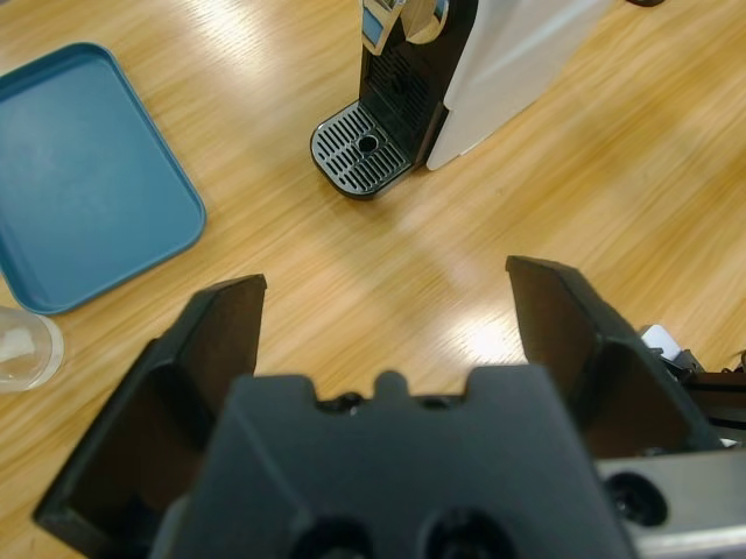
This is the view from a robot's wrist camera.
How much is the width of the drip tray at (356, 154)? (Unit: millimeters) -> About 85 millimeters
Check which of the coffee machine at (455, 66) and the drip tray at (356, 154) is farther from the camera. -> The drip tray
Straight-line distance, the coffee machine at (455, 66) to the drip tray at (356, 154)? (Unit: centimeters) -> About 13.3 centimeters
